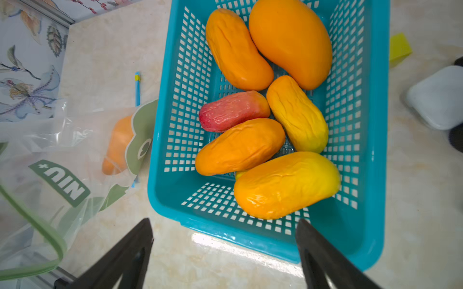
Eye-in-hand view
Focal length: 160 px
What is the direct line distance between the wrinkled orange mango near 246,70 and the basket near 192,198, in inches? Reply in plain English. The Euclidean distance from the wrinkled orange mango near 246,70 to the basket near 192,198 measures 7.8 inches.
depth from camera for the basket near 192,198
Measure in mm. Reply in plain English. The basket near 192,198 appears at a camera distance of 242 millimetres.
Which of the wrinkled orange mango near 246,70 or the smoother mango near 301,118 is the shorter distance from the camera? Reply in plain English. Of the wrinkled orange mango near 246,70 and the smoother mango near 301,118, the lower depth value goes to the smoother mango.
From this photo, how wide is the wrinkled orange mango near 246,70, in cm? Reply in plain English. Measured across, the wrinkled orange mango near 246,70 comes to 6.3 centimetres.
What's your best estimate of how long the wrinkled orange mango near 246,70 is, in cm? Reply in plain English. Measured along its longest side, the wrinkled orange mango near 246,70 is about 14.2 centimetres.
